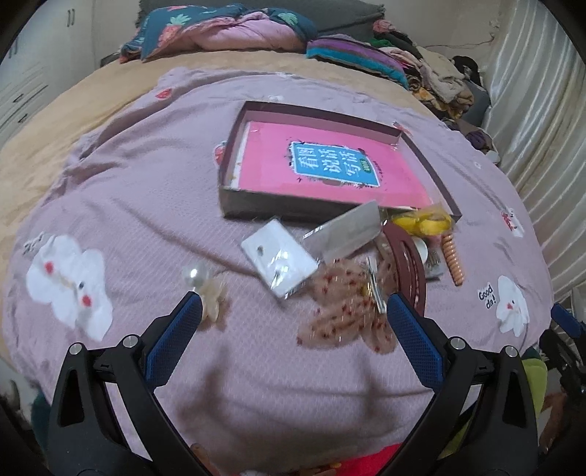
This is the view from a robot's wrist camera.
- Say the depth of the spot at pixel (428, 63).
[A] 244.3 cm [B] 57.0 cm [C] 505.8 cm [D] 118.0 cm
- D
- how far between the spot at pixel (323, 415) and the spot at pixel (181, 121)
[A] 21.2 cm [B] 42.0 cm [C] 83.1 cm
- B
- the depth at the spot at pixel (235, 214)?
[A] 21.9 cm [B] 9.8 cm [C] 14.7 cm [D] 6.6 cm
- A
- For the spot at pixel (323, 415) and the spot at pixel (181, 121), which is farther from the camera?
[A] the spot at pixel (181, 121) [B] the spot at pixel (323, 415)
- A
